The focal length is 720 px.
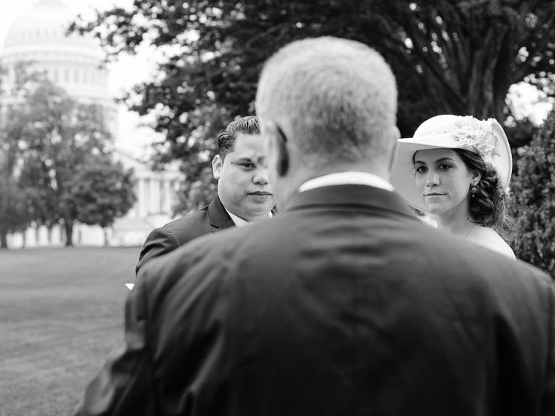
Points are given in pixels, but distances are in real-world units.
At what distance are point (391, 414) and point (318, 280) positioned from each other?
355mm

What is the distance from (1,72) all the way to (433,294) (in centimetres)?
6723

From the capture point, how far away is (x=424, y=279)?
174 cm

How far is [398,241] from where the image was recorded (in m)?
1.78

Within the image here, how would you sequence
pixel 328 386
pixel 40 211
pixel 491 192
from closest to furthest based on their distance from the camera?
pixel 328 386
pixel 491 192
pixel 40 211

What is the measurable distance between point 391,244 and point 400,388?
34 centimetres

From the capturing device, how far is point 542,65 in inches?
720

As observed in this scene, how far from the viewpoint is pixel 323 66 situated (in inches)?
72.5

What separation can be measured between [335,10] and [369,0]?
773 mm

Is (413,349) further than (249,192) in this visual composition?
No

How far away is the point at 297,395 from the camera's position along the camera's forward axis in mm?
1717

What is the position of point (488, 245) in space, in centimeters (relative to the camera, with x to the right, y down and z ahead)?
(105, 19, 361)

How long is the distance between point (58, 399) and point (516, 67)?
13679mm

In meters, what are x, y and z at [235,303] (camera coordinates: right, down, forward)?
(-0.10, 0.23, 1.76)

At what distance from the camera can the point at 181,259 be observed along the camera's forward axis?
73.4 inches

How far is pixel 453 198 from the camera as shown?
3.77m

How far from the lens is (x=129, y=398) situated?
1.79m

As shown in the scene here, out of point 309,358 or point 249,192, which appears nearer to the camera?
point 309,358

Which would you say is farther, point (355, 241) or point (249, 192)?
point (249, 192)

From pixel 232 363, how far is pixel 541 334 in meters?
0.78

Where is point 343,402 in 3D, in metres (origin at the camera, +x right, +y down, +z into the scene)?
(0.15, 0.46, 1.70)

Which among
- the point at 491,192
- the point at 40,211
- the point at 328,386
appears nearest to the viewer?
the point at 328,386

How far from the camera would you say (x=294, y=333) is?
5.66 ft
